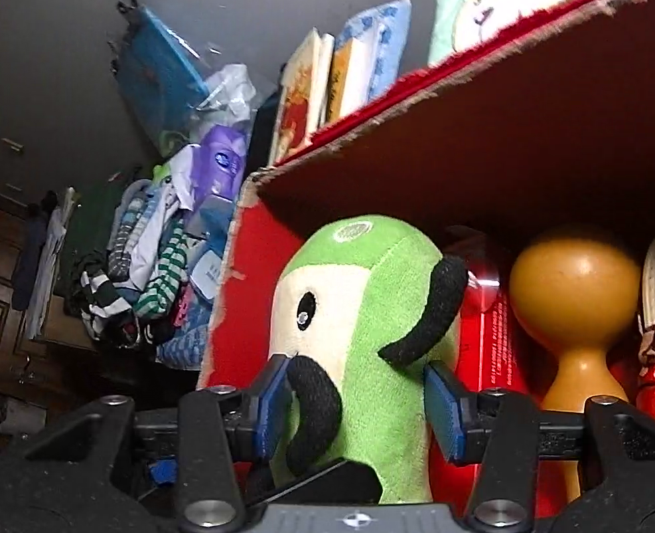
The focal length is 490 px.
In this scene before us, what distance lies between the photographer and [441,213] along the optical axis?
222mm

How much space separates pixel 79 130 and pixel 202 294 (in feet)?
2.749

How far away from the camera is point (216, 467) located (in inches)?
2.78

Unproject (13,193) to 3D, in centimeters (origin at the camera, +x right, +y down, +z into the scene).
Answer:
(-138.1, -30.1, 184.0)

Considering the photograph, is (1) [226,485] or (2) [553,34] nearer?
(1) [226,485]

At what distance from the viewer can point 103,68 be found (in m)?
0.883

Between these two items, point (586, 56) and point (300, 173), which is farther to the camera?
point (300, 173)

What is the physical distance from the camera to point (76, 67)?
2.937 feet

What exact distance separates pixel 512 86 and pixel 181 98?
0.725m

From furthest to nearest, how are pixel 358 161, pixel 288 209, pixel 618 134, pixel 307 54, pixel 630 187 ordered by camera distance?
pixel 307 54, pixel 288 209, pixel 358 161, pixel 630 187, pixel 618 134

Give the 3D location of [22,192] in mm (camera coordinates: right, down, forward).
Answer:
(-1291, -295, 1784)

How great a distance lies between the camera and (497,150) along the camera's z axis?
0.170 metres

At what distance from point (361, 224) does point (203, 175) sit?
0.598m

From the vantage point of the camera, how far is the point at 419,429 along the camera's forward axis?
138mm

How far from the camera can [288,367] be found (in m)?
0.135

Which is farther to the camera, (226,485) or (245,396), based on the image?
(245,396)

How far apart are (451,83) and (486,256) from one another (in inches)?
3.84

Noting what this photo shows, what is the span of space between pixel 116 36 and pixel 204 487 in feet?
3.011

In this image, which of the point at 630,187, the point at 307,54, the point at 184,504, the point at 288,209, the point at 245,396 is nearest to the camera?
the point at 184,504

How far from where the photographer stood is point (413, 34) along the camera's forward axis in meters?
0.601

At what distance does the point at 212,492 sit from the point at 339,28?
0.711 metres

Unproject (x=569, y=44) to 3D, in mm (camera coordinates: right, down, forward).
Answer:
(66, -61, 115)

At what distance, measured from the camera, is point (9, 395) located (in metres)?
2.069
